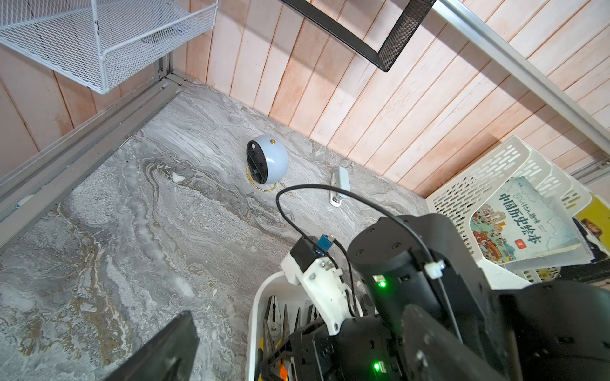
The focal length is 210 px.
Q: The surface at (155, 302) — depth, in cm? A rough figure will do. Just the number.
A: 27
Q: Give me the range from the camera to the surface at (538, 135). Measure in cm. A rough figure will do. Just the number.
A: 56
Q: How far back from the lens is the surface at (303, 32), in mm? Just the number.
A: 486
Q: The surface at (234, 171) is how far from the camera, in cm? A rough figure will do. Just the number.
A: 44
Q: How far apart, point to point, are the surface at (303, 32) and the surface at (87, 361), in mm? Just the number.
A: 617
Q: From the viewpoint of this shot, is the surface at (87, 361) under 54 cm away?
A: yes
